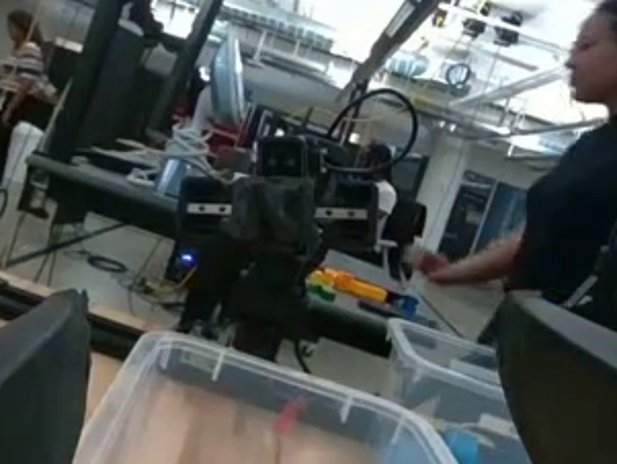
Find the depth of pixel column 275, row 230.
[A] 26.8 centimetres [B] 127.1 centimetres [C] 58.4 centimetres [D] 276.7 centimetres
[C]
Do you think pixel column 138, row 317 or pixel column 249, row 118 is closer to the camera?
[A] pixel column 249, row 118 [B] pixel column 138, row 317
[B]
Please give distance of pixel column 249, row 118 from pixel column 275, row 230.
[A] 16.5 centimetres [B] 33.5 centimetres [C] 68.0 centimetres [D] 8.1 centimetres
[C]
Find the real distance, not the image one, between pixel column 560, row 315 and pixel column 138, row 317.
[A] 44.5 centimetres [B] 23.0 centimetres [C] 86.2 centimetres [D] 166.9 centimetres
[C]
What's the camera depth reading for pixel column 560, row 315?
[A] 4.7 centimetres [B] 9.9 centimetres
[B]
